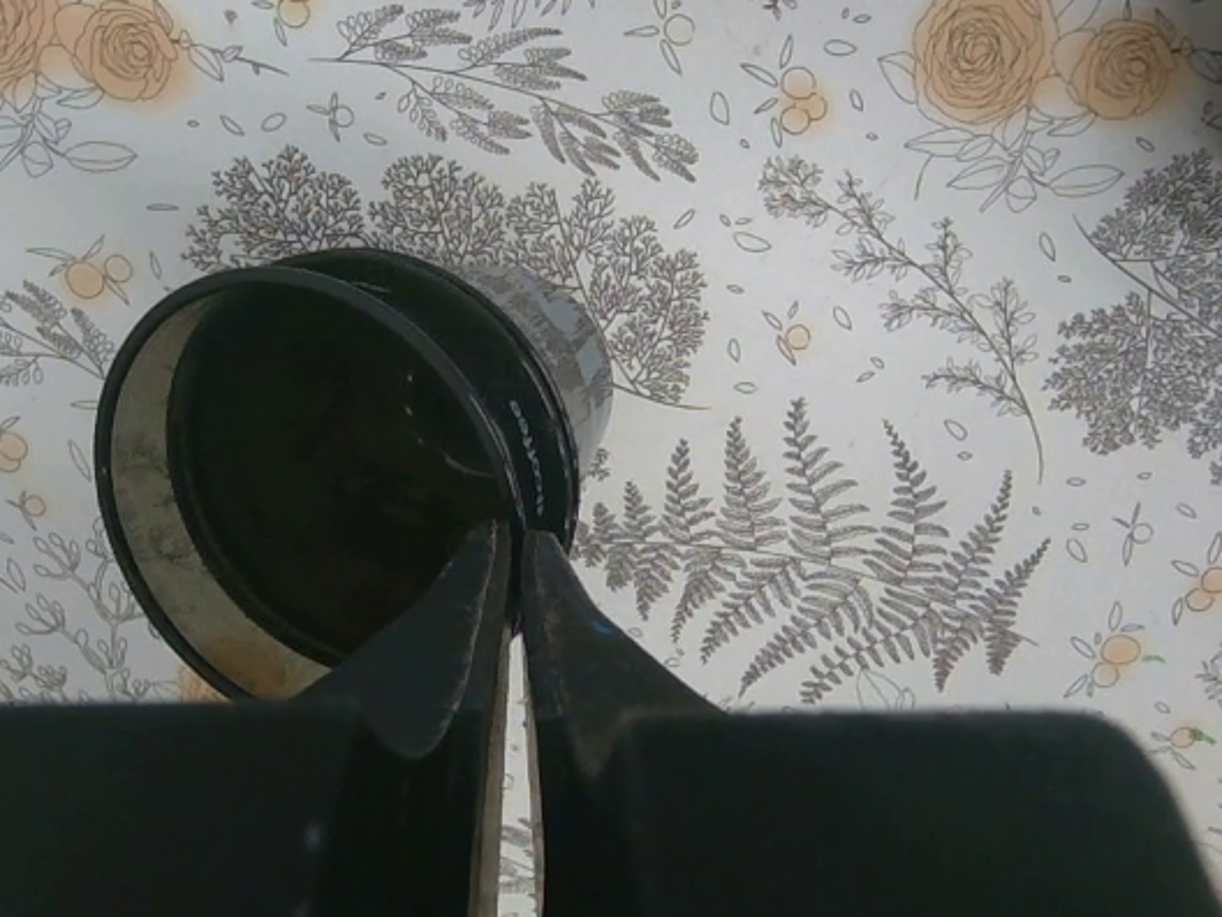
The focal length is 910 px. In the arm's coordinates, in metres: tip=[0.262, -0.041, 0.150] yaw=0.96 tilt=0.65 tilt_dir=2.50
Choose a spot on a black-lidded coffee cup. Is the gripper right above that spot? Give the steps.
Black-lidded coffee cup: at (318, 415)
Going straight down, the gripper lands at: (510, 401)
Error right in the picture ≈ -0.046 m
Error up in the picture ≈ 0.008 m
Picture right, in the arm's axes = (cos(yaw), sin(yaw)) = (cos(0.96), sin(0.96)) = (0.574, 0.819)
Picture up, in the arm's axes = (-sin(yaw), cos(yaw)) = (-0.819, 0.574)
Move = error right · picture right + error up · picture up = -0.046 · (0.574, 0.819) + 0.008 · (-0.819, 0.574) = (-0.033, -0.033) m
Goal = tip + move = (0.262, -0.041) + (-0.033, -0.033) = (0.229, -0.074) m
Distance to move = √((-0.033)² + (-0.033)²) = 0.047 m
Lined up (within 0.02 m)? 0.047 ≥ 0.02, so no
